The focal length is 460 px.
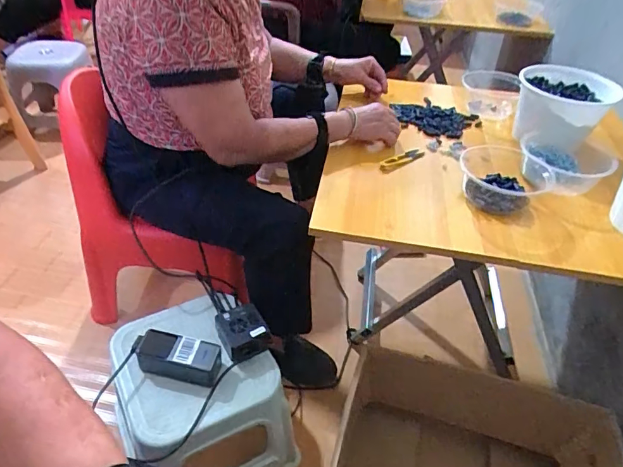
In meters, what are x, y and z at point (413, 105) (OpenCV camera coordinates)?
(0.229, -0.290, 1.058)

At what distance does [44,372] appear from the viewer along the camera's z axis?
1.025 ft

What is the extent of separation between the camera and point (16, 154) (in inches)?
69.87

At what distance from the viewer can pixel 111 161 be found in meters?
0.96

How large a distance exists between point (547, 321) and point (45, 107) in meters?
2.34

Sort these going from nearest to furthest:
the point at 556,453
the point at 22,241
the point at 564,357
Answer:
the point at 556,453 < the point at 564,357 < the point at 22,241

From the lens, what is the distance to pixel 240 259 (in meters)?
0.97

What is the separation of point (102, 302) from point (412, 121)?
33.18 inches

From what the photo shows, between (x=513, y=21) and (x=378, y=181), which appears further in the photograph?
(x=513, y=21)

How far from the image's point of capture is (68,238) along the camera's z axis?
147.6 centimetres

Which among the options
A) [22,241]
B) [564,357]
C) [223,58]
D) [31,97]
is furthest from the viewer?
[31,97]

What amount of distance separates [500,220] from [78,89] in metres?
0.90

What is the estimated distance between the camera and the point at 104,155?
3.171ft

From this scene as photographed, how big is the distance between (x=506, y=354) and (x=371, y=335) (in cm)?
30.8

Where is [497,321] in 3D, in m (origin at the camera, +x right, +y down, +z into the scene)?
(0.435, 0.207, 1.118)

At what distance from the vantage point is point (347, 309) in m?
1.29

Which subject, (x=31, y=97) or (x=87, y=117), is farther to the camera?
(x=31, y=97)

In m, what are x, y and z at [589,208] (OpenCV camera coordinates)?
(0.447, -0.041, 0.780)

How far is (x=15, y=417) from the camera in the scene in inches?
10.87

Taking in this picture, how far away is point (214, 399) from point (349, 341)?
1.652 feet

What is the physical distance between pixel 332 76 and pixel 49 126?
1.44 meters

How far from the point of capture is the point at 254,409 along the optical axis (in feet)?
2.43

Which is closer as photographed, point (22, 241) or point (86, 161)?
point (86, 161)
